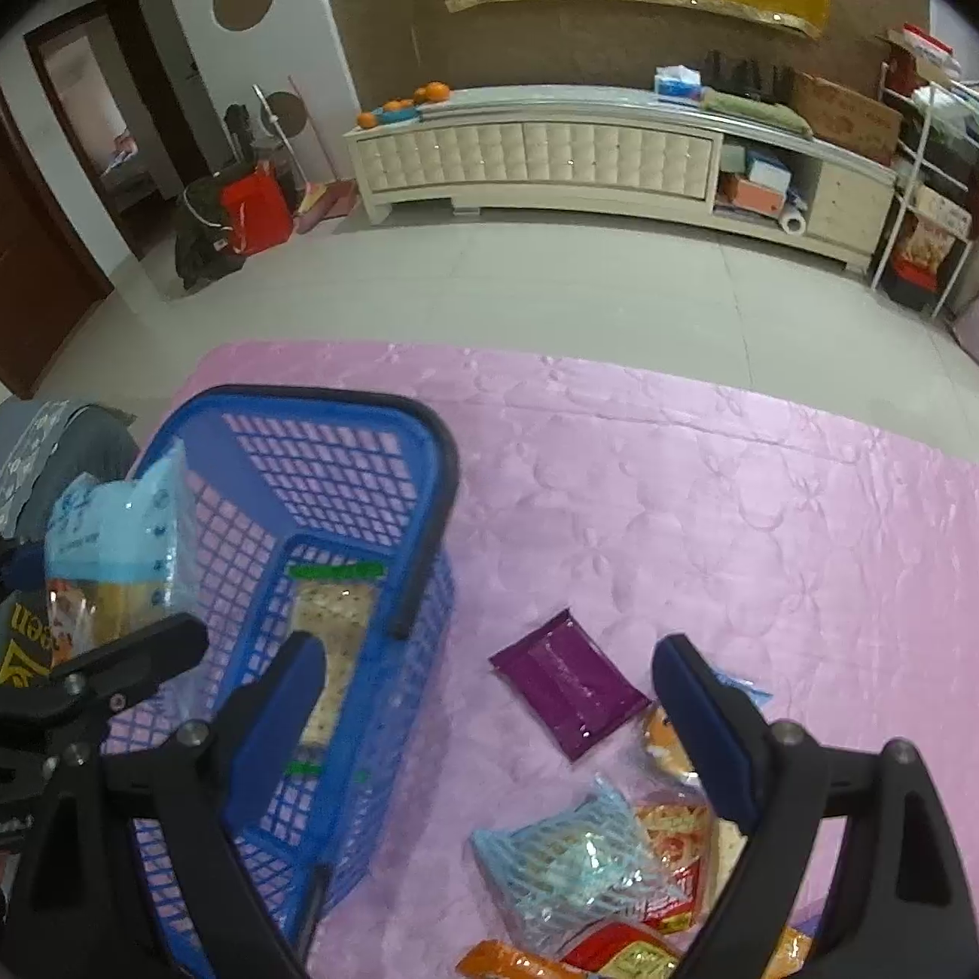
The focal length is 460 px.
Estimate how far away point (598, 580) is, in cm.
25.9
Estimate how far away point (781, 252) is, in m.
1.033
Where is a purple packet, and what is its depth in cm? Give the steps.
Pixel: (568, 692)
Edges: (532, 713), (604, 653)
Span in the image = sqrt((604 - 532)**2 + (713 - 653)**2) = 94 px
Physical span ~ 4.9 cm
Depth = focal length * physical span / span in the image = 460 * 4.9 / 94 = 24.0 cm
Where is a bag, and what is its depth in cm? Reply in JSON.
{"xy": [117, 550], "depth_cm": 12.2}
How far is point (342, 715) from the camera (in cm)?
12.6
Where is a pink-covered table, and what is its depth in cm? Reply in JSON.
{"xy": [749, 510], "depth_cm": 26.4}
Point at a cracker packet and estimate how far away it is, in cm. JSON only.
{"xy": [335, 624], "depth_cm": 26.0}
